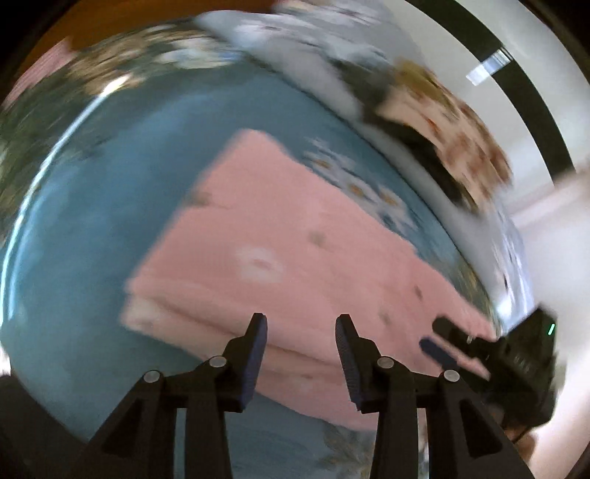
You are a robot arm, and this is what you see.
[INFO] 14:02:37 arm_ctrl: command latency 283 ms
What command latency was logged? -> 283 ms
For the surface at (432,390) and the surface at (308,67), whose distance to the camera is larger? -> The surface at (308,67)
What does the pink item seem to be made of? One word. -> Fabric
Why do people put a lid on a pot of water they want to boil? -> A lid traps heat, so the water boils sooner.
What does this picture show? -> A wrist camera looks past black gripper fingers at a folded pink cloth on a blue floral bedspread, with another gripper at the right.
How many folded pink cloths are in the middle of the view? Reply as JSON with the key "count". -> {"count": 1}
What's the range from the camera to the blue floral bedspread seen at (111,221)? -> 183mm
